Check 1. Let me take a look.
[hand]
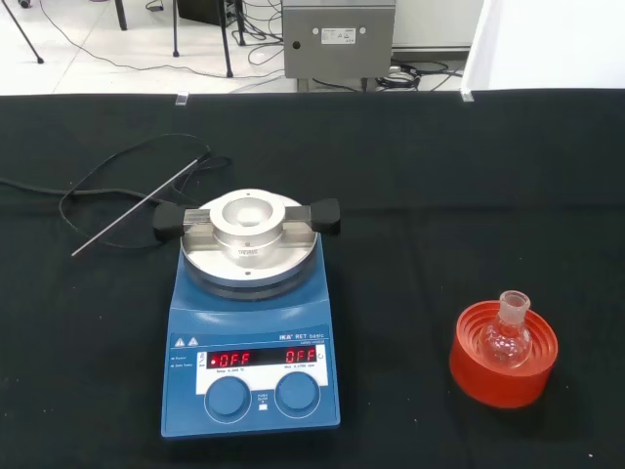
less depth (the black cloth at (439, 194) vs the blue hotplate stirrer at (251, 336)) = blue hotplate stirrer
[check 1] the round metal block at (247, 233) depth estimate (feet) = 1.9
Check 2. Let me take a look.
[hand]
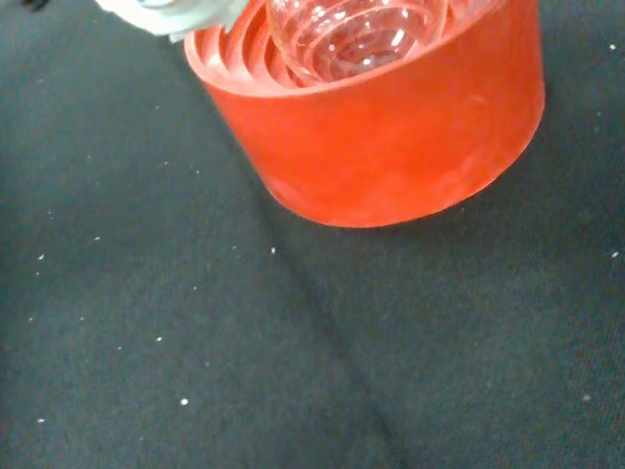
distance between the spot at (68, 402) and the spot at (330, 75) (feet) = 0.4
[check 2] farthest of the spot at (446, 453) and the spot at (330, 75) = spot at (330, 75)
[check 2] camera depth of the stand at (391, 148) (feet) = 0.5
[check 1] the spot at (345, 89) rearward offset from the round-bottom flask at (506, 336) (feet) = 6.5
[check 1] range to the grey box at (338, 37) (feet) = 7.7
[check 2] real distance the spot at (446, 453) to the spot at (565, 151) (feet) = 0.3
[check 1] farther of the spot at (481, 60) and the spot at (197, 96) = spot at (481, 60)
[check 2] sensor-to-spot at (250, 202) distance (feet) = 0.6
